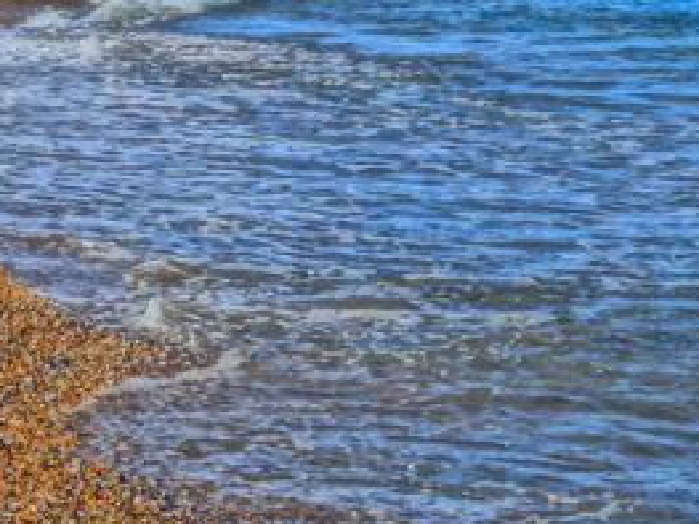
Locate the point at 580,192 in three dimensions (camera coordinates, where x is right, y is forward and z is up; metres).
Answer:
(1.90, 15.01, 0.57)

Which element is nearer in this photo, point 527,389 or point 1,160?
point 527,389

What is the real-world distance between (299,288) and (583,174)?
481 cm

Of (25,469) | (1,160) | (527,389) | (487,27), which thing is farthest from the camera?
(487,27)

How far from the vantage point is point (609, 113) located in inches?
765

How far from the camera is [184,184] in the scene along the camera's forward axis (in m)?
15.1

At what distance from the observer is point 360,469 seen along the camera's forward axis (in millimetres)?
8615

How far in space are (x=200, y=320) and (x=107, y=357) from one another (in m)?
0.96

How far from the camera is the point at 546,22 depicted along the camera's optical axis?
94.6 ft

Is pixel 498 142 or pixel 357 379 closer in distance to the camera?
pixel 357 379

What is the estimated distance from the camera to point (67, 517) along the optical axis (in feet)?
25.4

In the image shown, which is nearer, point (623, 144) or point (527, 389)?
point (527, 389)

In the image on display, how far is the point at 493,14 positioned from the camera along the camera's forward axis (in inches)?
1170

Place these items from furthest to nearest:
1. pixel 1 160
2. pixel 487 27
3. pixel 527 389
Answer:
pixel 487 27 > pixel 1 160 > pixel 527 389

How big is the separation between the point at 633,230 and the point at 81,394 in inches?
213

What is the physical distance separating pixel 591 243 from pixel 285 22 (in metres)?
16.0

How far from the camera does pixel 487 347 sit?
34.5 feet

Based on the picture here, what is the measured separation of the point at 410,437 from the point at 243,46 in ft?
54.5

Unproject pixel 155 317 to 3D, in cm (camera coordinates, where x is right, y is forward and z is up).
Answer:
(-117, 1100, -34)

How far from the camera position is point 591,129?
1834cm

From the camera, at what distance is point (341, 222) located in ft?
45.1

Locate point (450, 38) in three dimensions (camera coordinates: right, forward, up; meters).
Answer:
(1.47, 26.37, 3.24)

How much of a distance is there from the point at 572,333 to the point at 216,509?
11.1ft
